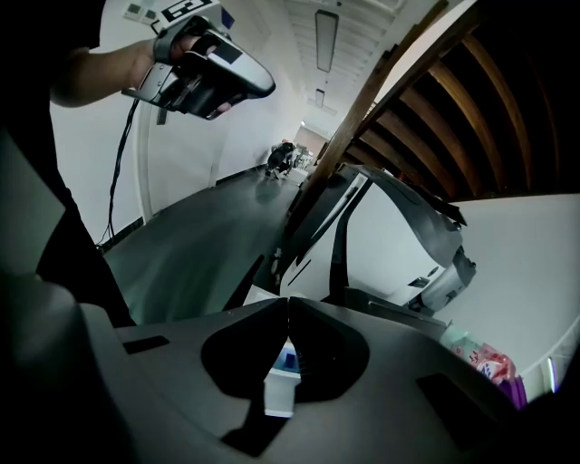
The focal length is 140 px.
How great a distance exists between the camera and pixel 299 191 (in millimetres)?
1877

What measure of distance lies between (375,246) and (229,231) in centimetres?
129.9

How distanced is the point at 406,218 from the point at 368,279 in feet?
0.740

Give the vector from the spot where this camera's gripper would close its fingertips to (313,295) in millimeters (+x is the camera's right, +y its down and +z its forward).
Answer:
(112, 222, 446)

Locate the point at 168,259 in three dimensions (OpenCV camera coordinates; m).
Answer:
(-0.908, 0.210, 0.827)

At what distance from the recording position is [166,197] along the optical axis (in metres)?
1.091

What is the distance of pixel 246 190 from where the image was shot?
2.151 meters

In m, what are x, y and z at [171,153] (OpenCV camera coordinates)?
(-1.049, -0.704, 0.905)

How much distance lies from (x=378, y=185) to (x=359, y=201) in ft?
0.299

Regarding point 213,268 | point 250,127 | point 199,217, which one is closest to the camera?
point 213,268

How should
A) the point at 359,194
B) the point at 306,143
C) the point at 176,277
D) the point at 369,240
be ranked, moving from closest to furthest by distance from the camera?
1. the point at 369,240
2. the point at 359,194
3. the point at 176,277
4. the point at 306,143

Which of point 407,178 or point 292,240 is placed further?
point 407,178

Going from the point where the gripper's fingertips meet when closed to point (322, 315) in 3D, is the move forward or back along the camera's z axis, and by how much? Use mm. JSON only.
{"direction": "back", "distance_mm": 34}

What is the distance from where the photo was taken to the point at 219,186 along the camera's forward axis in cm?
191.2

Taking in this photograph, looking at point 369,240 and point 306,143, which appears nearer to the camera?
point 369,240

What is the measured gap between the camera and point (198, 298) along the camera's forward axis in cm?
76.4

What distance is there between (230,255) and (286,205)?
1492mm

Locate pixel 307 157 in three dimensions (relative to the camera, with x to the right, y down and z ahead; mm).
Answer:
(614, -2403, 4069)

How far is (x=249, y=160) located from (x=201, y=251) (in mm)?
2207

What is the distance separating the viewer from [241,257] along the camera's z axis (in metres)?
1.178

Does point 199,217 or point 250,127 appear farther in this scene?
point 250,127

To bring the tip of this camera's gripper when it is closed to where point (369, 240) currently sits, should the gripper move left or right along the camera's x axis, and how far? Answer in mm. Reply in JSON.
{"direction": "right", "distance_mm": 273}

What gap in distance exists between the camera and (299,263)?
729 mm

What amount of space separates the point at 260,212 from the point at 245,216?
0.270 metres

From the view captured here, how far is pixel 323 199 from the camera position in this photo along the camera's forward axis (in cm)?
76.5

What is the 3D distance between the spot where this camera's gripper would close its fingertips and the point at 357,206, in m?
0.482

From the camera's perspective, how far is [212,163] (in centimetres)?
156.7
